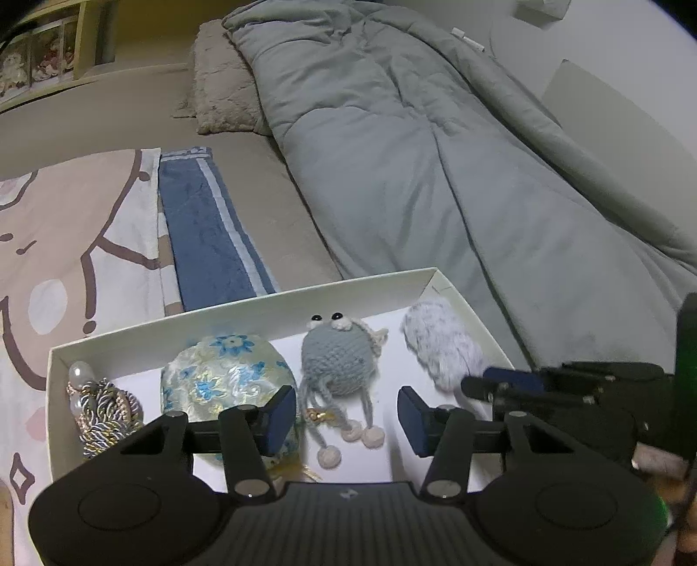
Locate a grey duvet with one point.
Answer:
(435,174)

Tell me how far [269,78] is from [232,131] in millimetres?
144

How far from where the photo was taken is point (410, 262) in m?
0.310

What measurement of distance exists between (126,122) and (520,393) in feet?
2.403

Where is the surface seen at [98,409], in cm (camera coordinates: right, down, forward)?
(-14.9, 5.5, 14.5)

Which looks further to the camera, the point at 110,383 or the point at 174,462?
the point at 110,383

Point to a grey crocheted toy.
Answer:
[338,358]

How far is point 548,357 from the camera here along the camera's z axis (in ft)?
0.741

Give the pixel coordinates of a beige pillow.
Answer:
(222, 86)

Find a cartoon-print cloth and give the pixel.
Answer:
(65,244)

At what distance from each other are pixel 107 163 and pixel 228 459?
44.5 cm

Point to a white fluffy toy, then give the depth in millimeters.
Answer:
[439, 343], 249 millimeters

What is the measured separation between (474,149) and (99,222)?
0.429 meters

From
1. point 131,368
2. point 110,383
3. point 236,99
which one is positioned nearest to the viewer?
point 110,383

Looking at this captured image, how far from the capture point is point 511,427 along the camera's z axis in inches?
3.34

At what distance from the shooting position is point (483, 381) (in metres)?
0.214

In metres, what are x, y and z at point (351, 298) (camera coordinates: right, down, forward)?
(0.002, -0.015, 0.259)

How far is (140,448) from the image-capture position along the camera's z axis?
73mm

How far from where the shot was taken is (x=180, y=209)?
304mm

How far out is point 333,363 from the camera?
0.205m

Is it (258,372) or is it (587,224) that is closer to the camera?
(258,372)

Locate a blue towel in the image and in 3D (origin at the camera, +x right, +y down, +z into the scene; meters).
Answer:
(204,225), at (-0.150, -0.096, 0.306)

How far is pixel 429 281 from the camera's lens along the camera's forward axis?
292 millimetres
